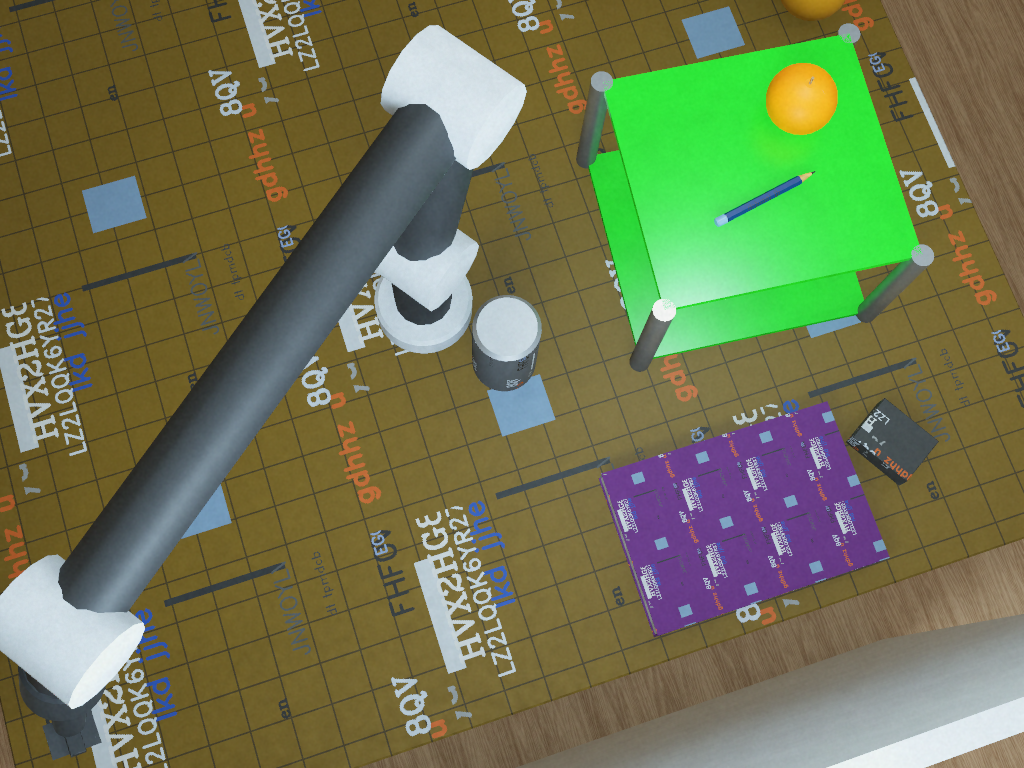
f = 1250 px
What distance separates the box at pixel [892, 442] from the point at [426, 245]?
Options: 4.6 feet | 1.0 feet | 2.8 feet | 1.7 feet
1.7 feet
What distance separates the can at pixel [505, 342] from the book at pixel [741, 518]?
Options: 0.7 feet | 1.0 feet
1.0 feet
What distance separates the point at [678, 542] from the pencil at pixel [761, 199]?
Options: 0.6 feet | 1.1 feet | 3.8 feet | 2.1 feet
1.1 feet
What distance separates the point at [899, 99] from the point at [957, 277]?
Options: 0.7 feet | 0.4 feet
0.7 feet
